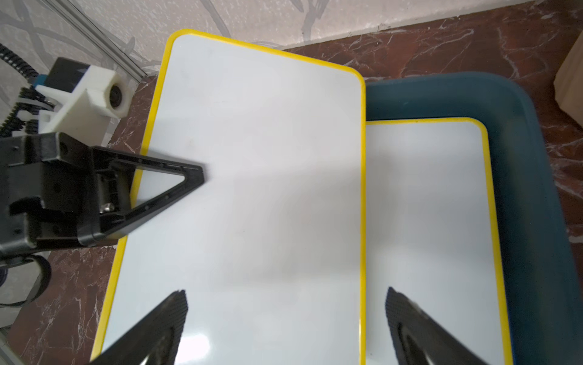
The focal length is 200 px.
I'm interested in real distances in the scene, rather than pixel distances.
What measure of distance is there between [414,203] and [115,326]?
309mm

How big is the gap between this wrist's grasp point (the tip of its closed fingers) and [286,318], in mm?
89

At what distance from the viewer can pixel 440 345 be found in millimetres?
63

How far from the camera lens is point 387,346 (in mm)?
206

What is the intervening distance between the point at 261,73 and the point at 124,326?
23.5cm

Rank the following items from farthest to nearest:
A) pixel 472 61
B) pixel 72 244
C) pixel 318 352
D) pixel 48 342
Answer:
pixel 48 342 > pixel 472 61 > pixel 318 352 > pixel 72 244

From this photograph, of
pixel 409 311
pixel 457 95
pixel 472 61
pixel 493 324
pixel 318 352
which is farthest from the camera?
pixel 472 61

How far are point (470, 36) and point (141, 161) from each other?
482 millimetres

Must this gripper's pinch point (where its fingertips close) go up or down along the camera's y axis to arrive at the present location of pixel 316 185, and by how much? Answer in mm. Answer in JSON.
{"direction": "up", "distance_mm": 49}

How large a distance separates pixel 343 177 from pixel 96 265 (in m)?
0.538

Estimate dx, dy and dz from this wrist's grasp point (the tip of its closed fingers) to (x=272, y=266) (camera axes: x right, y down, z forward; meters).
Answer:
(-0.011, 0.015, 0.079)

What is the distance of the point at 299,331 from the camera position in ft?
0.546

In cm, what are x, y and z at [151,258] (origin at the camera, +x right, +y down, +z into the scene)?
(-10.9, 5.7, 16.8)

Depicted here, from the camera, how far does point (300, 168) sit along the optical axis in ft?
0.635

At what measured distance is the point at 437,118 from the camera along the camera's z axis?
263 millimetres

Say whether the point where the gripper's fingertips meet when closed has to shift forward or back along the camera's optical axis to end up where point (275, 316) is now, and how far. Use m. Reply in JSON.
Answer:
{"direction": "forward", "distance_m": 0.072}

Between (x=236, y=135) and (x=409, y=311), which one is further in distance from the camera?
(x=236, y=135)

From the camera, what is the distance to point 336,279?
17.6 cm

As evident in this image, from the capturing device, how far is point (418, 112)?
0.892ft

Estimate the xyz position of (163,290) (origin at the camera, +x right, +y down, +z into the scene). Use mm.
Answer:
(-98, 81, 166)

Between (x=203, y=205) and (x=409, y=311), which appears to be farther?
(x=203, y=205)

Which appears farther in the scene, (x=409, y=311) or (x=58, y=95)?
(x=58, y=95)

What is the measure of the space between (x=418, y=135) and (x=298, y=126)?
0.169 meters

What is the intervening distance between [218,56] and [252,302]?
0.704 feet

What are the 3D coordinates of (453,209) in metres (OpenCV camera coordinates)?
(0.189, 0.027, 0.228)

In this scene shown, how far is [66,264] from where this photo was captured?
467 millimetres

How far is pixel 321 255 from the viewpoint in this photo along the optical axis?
0.179 meters
